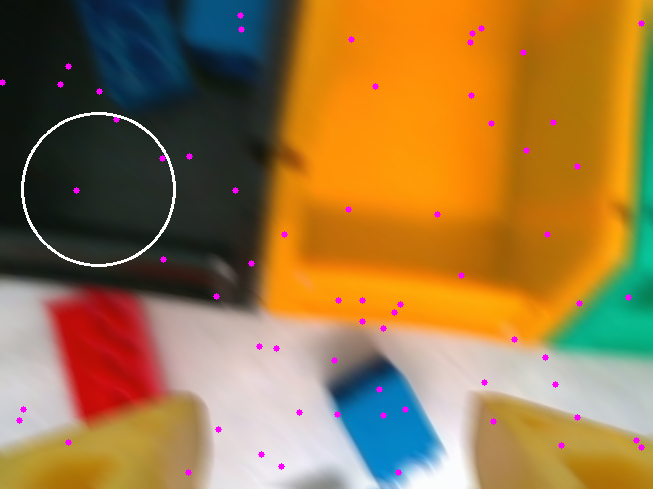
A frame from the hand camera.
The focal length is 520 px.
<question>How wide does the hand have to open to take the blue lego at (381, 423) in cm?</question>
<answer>Best guess: 3.1cm.</answer>
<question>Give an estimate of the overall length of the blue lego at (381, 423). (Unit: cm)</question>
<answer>Maybe 4.7cm.</answer>
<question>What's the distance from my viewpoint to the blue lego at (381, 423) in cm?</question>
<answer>Depth: 21.7cm.</answer>
